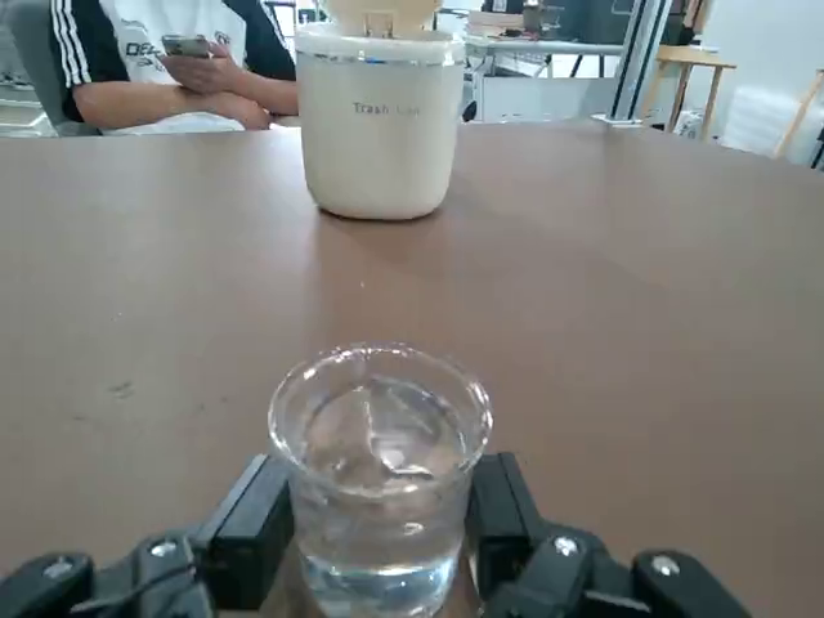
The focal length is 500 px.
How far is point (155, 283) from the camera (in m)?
0.316
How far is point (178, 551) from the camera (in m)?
0.096
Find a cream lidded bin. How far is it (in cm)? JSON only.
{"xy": [379, 120], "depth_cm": 36.3}
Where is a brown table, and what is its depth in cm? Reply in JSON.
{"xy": [618, 298], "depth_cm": 33.5}
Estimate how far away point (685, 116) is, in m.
3.074
